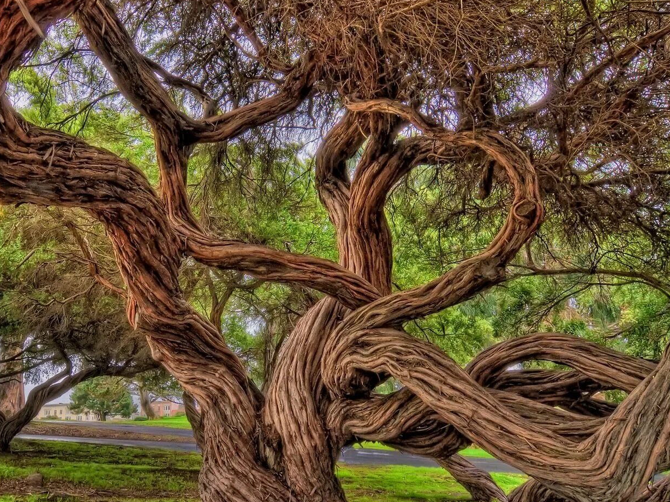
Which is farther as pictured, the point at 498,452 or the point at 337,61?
the point at 337,61

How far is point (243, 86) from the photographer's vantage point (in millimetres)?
6753

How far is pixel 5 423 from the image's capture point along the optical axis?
40.1 ft

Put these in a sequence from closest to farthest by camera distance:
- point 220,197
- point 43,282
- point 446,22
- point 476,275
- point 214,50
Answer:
point 446,22
point 476,275
point 214,50
point 220,197
point 43,282

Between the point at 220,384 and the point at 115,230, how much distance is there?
6.17 ft

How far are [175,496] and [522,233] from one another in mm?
5542

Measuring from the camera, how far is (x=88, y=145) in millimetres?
3716

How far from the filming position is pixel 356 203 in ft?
20.2

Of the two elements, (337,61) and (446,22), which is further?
(337,61)

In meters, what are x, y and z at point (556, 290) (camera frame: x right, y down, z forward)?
(2.96, 0.53, 8.18)

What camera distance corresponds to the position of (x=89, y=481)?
27.0 ft

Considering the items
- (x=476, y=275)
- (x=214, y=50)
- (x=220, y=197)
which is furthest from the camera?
(x=220, y=197)

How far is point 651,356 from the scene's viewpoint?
749 cm

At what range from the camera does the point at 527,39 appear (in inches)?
171

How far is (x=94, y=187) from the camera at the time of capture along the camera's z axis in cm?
368

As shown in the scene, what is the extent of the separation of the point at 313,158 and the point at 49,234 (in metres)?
3.93

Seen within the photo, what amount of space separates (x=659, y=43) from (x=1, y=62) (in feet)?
14.0

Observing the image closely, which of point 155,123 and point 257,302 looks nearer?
point 155,123

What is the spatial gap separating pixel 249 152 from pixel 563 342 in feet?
14.0

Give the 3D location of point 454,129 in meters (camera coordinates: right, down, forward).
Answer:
(1.03, -1.05, 5.33)

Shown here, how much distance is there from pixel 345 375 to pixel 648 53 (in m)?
3.30

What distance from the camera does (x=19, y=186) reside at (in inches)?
129

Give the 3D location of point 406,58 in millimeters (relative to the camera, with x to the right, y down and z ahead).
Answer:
(536, -1462, 4651)
